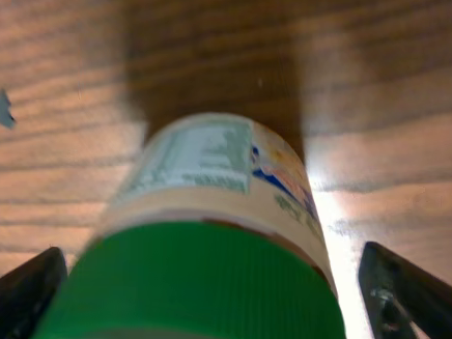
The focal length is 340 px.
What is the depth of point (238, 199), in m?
0.07
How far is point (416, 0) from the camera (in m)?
0.10
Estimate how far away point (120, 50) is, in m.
0.12
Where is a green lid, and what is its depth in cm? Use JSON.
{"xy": [191, 279], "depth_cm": 5.3}
